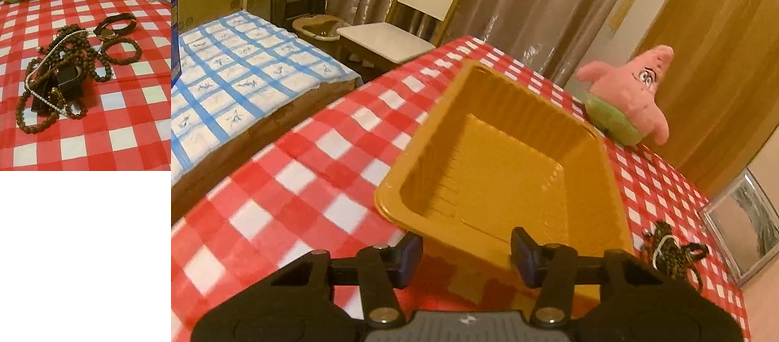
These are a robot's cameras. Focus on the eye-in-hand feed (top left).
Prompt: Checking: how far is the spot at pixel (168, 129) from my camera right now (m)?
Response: approx. 0.22 m

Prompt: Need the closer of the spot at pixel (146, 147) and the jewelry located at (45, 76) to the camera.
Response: the spot at pixel (146, 147)

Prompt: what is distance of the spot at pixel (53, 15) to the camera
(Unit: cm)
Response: approx. 44 cm

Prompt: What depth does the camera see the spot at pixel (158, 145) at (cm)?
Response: approx. 21 cm

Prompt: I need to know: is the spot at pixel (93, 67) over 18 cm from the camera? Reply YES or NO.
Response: YES

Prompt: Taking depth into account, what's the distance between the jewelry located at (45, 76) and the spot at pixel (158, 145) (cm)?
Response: approx. 16 cm

